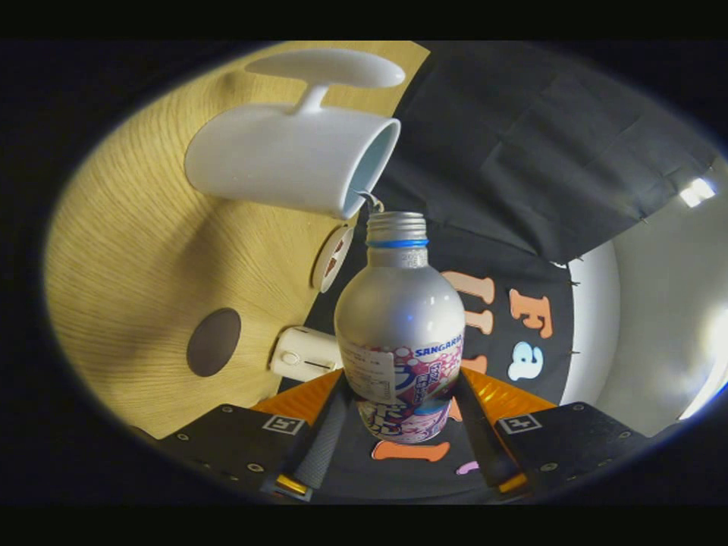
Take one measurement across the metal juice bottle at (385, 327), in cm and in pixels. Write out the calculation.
Physical span ≈ 5.9 cm
Edges: (335, 327), (463, 327)
Span in the image = 463 − 335 = 128 px
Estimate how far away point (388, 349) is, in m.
0.100
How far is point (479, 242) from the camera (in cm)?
103.2
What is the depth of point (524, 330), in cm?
93.9
